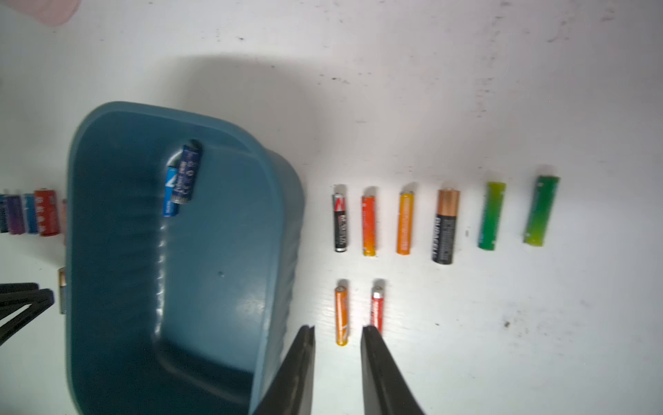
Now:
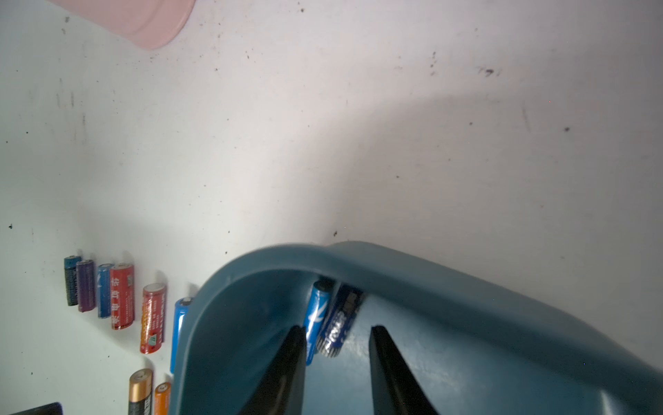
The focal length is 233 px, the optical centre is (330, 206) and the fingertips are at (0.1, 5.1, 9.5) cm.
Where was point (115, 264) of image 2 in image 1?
[39, 191]
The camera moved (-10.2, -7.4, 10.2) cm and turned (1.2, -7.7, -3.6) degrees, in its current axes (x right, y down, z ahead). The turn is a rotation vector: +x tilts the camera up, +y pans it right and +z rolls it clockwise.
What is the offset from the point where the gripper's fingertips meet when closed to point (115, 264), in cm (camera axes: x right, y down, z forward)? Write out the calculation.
Match in image 1: (39, 191)
Lens distortion: small
With the camera's turn undone = (39, 191) rotated by (-1.2, 7.7, 3.6) degrees = (109, 183)
Parallax in y = 183 - 264 = -81 px
Pixels from centre = 183 - 206 = -23 px
Depth = (focal length × move down - pixels from centre × move ahead) / parallax = (233 × (-7.4) - (-23) × 10.2) / (-81) = (-1724.2 - (-234.6)) / (-81) = -1489.6 / (-81) = 18.4 cm
Right of the camera ≈ -17.1 cm
Down from the camera ≈ 4.2 cm
Offset = (right, down, depth) - fingertips = (-17.1, 4.2, 18.4) - (0.1, 5.1, 9.5) = (-17.2, -0.9, 8.9) cm
Between the fingers? no
